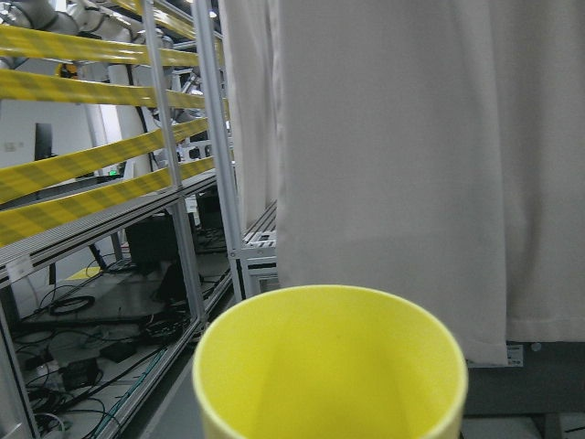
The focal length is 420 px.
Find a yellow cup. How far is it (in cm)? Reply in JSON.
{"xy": [279, 372], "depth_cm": 15.2}
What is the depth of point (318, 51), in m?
0.773
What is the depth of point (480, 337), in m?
0.796
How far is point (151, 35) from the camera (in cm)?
195.6
